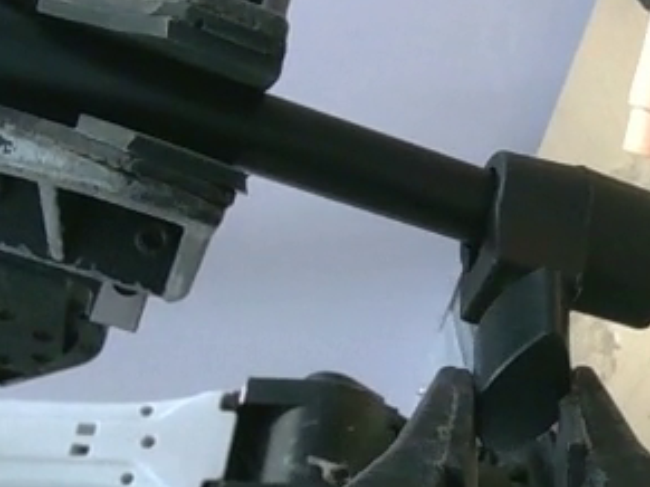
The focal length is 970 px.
**Is the spot at pixel (454, 137) or the spot at pixel (566, 385) the nearer one?**
the spot at pixel (566, 385)

**Camera-wise, the spot at pixel (378, 246) or the spot at pixel (483, 280), which is closer?**
the spot at pixel (483, 280)

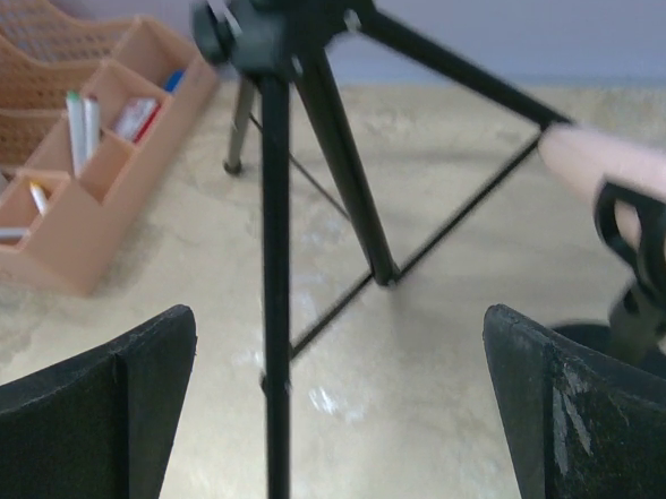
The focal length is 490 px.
**Is the spot at pixel (75, 222) or the spot at pixel (148, 123) the nearer one?**
the spot at pixel (75, 222)

**Camera-wise, the spot at pixel (403, 138) or the spot at pixel (486, 74), which is closer?**
the spot at pixel (486, 74)

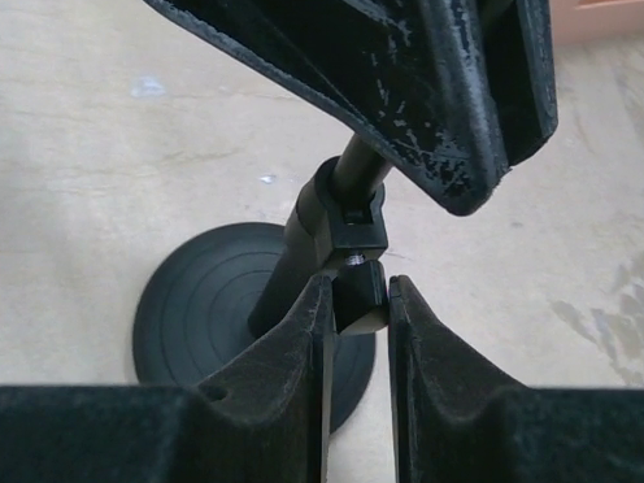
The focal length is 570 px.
**Is the spot at pixel (79, 375) or the spot at pixel (577, 382) the nearer one?**
the spot at pixel (79, 375)

**Camera-wise, the spot at pixel (12, 16) or the spot at pixel (85, 270), which is closer?**
the spot at pixel (85, 270)

